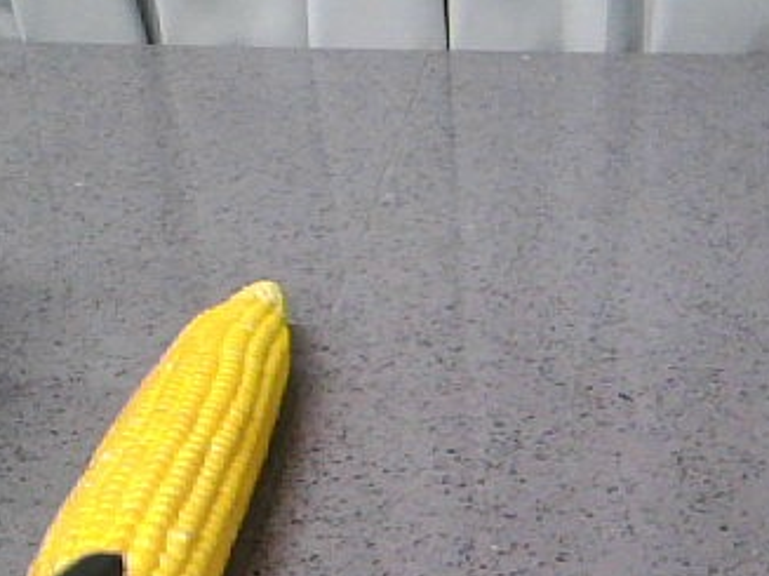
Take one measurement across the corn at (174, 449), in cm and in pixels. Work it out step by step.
Actual size ≈ 4.6 cm
Endpoints: (116, 422), (252, 487)
Apparent size = √((252 - 116)² + (487 - 422)²) = 151 px
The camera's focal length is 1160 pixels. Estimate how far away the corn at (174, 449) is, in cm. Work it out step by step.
Depth = focal length × actual size / apparent size = 1160 × 4.6 / 151 = 35.3 cm
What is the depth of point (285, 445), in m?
0.421
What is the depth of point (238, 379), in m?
0.385
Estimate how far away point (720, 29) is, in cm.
72.9
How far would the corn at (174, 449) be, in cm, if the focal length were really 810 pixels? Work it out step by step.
Depth = focal length × actual size / apparent size = 810 × 4.6 / 151 = 24.7 cm
